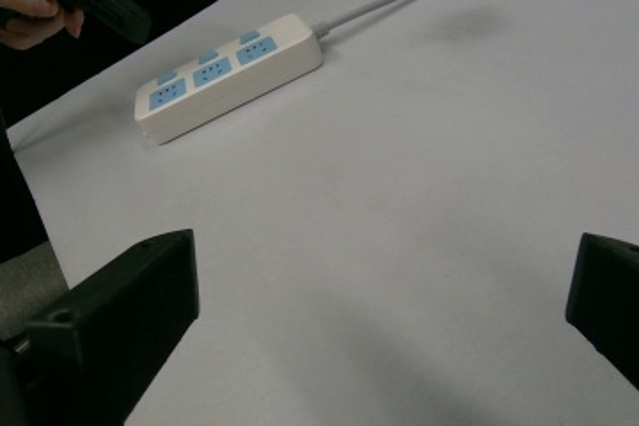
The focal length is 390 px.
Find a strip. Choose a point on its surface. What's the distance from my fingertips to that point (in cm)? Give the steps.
Where the fingertips would meet: at (372, 235), depth ≈ 11.2 cm
Strip: at (228, 75), depth ≈ 31.0 cm
Forward = object depth − fingertip depth = 31.0 − 11.2 = 19.8 cm
Right of the fingertips ≈ -10.1 cm
Down from the fingertips ≈ -11.7 cm
Straight-line distance = √(forward² + right² + down²) = √(19.8² + (-10.1)² + (-11.7)²) = 25.1 cm
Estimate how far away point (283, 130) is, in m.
0.288
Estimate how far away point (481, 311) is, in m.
0.162
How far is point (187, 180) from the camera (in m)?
0.289
